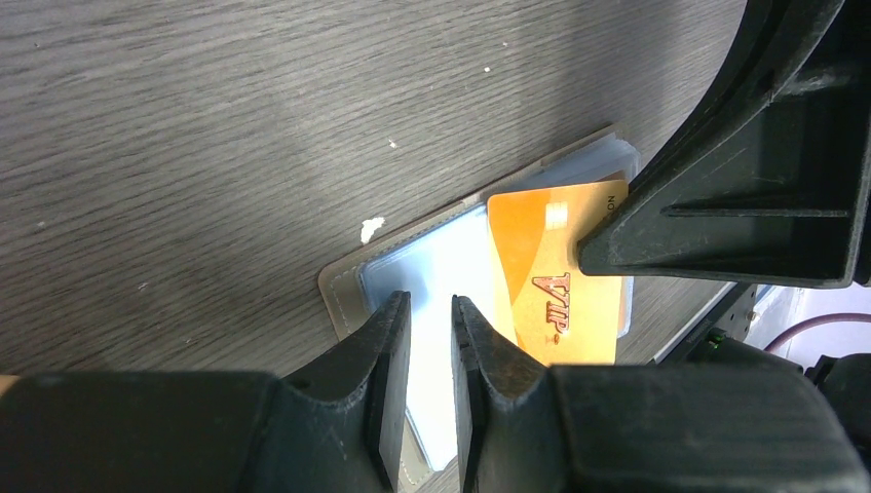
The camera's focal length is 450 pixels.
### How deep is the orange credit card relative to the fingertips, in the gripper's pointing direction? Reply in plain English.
The gripper's remaining advance to be level with the orange credit card is 1.6 centimetres.

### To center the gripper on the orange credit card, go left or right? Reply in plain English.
With the gripper as reference, the orange credit card sits to the right.

